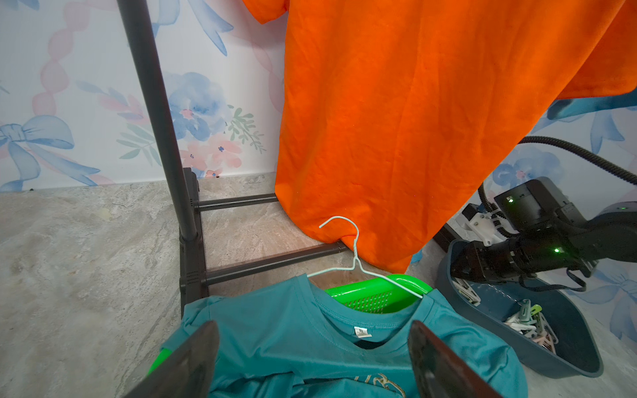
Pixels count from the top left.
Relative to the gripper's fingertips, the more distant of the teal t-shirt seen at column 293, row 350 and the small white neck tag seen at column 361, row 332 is the small white neck tag.
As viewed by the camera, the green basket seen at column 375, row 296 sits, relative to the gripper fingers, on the right.
